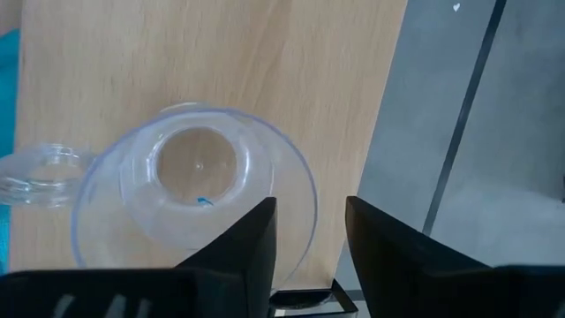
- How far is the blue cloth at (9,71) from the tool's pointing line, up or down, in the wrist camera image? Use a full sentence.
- For the arm to point straight at the blue cloth at (9,71), its up/down shift in the gripper's own frame is 0.041 m up.
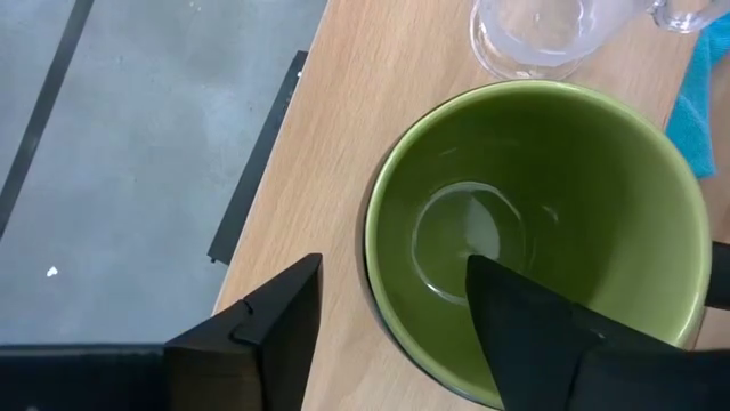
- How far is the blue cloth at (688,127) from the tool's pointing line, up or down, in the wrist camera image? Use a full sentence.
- For the arm to point straight at the blue cloth at (688,127), its up/down shift in the gripper's own frame is 0.017 m up.
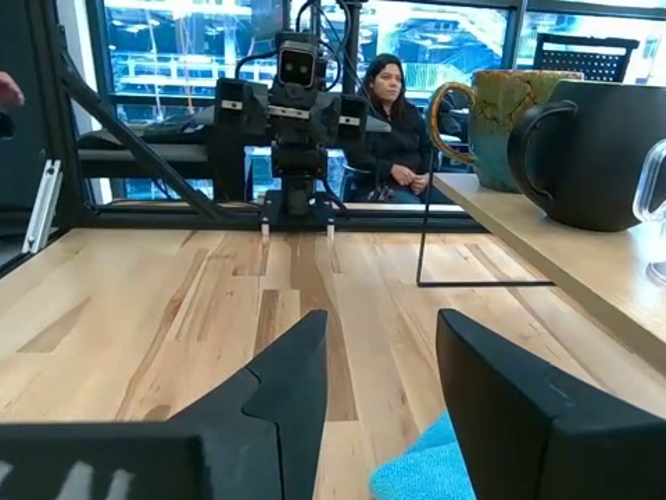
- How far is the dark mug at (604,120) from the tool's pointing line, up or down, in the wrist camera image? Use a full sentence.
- For the arm to point straight at the dark mug at (604,120), its up/down shift in the gripper's own frame is 0.032 m up.
